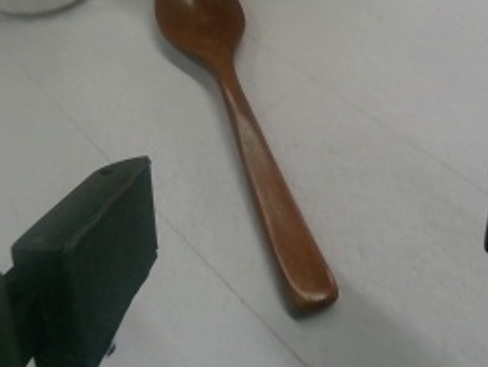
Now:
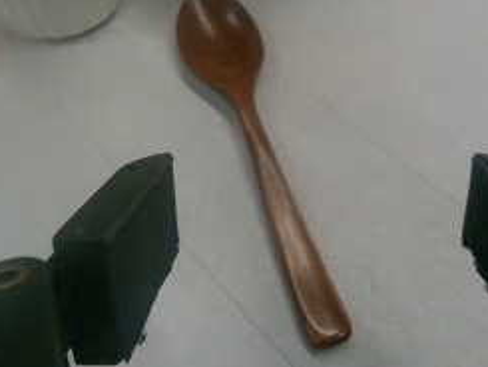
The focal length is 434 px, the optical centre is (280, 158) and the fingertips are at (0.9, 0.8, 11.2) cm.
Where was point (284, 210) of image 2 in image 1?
[266, 177]
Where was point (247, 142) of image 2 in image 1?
[228, 110]
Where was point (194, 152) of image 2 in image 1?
[171, 120]
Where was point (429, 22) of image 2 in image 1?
[414, 0]
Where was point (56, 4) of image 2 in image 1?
out of view
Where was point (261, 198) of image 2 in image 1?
[242, 165]
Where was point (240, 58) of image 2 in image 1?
[220, 31]
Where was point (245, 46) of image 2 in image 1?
[226, 18]
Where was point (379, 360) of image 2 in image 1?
[368, 325]
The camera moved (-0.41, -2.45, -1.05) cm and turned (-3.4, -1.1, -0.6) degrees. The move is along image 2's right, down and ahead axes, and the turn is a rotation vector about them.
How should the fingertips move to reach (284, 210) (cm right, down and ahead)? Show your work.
In image 1: (266, 177)
Lens distortion: small
Without the rotation = (266, 177) rotated by (3.4, 1.1, 0.6) degrees = (274, 151)
Parallax in y = 151 - 210 = -59 px
Pixels from centre = 151 - 158 = -7 px
Depth = (focal length * move down - pixels from centre * move ahead) / parallax = (434 * (-2.45) - (-7) * (-1.05)) / (-59) = (-1063.3 - 7.35) / (-59) = -1070.65 / (-59) = 18.1 cm
Right of the camera = (x - centre x) * depth / focal length = (284 - 280) * 18.1 / 434 = 0.2 cm
Down from the camera = (y - centre y) * depth / focal length = (210 - 158) * 18.1 / 434 = 2.2 cm
From the fingertips = (right, down, depth) - fingertips = (0.2, 2.2, 18.1) - (0.9, 0.8, 11.2) = (-0.7, 1.4, 6.9) cm
If I closed now, would that point be between the fingertips? no
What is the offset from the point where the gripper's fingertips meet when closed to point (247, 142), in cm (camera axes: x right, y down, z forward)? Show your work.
In image 1: (228, 110)
Lens distortion: small
Without the rotation = (228, 110) rotated by (3.4, 1.1, 0.6) degrees = (237, 83)
Parallax in y = 83 - 142 = -59 px
Pixels from centre = 83 - 158 = -75 px
Depth = (focal length * move down - pixels from centre * move ahead) / parallax = (434 * (-2.45) - (-75) * (-1.05)) / (-59) = (-1063.3 - 78.75) / (-59) = -1142.05 / (-59) = 19.4 cm
Right of the camera = (x - centre x) * depth / focal length = (247 - 280) * 19.4 / 434 = -1.5 cm
Down from the camera = (y - centre y) * depth / focal length = (142 - 158) * 19.4 / 434 = -0.7 cm
From the fingertips = (right, down, depth) - fingertips = (-1.5, -0.7, 19.4) - (0.9, 0.8, 11.2) = (-2.4, -1.5, 8.2) cm
If I closed now, would that point be between the fingertips? no
